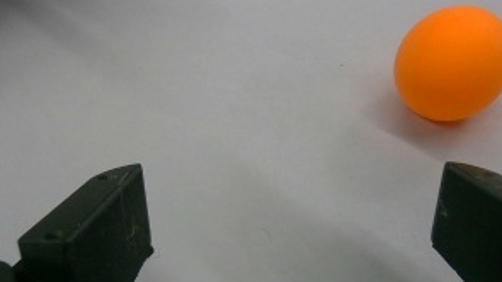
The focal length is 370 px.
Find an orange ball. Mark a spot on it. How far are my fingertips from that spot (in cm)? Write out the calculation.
Where the fingertips would meet: pixel (294, 213), depth ≈ 11.2 cm
Orange ball: pixel (456, 51), depth ≈ 12.1 cm
Forward = object depth − fingertip depth = 12.1 − 11.2 = 0.9 cm
Right of the fingertips ≈ 5.4 cm
Down from the fingertips ≈ -5.3 cm
Distance = √(forward² + right² + down²) = √(0.9² + 5.4² + (-5.3)²) = 7.6 cm
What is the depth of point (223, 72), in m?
0.186
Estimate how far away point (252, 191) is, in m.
0.152
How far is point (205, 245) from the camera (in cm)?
14.5
